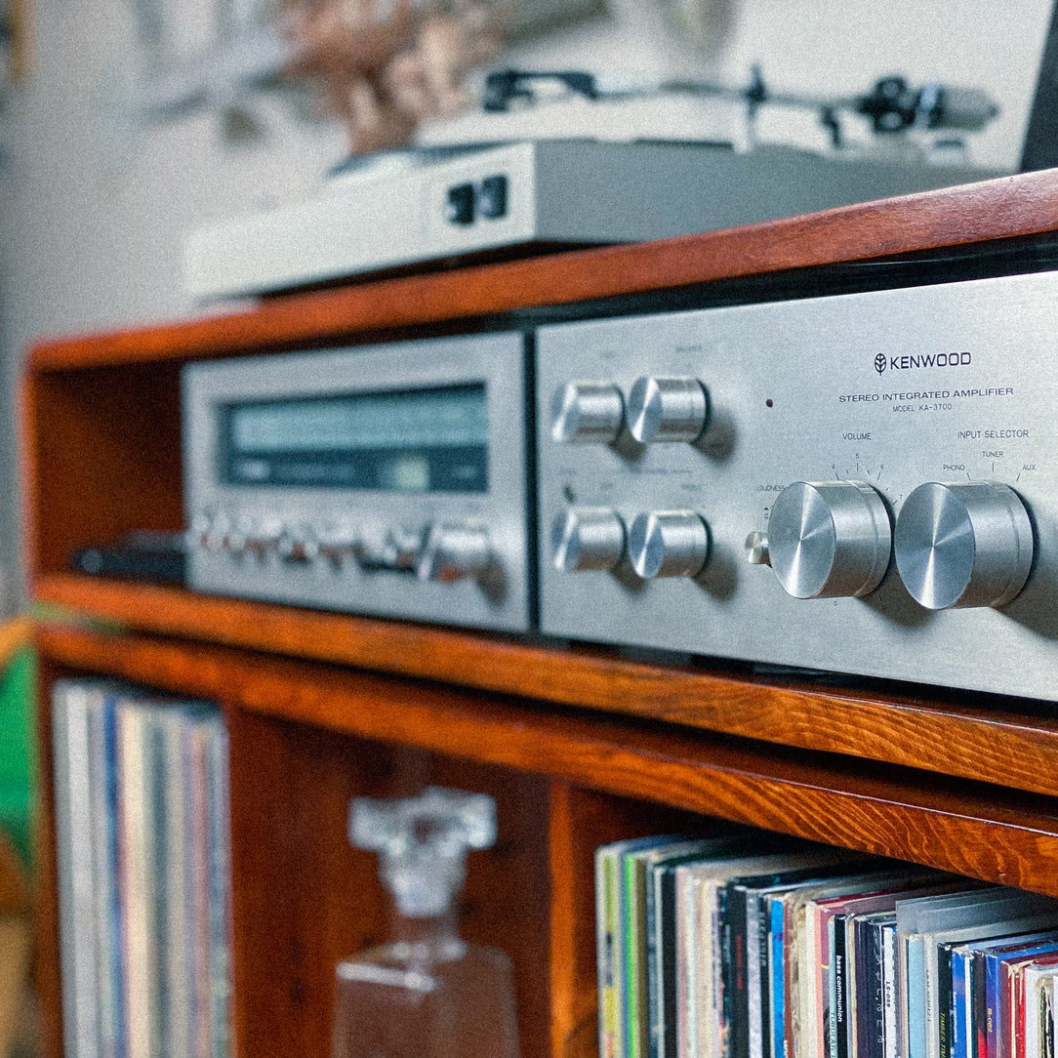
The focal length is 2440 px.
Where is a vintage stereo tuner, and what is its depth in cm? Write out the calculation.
Location: (365, 481)
Opposite edges: (187, 465), (526, 493)
Size in pixels = sqrt((526 - 187)^2 + (493 - 465)^2) = 340 px
Real size: about 19.0 cm
Depth = focal length * real size / size in pixels = 2440 * 19.0 / 340 = 136.4 cm
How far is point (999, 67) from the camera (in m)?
1.582
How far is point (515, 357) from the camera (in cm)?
121.8
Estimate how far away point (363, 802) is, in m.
1.513
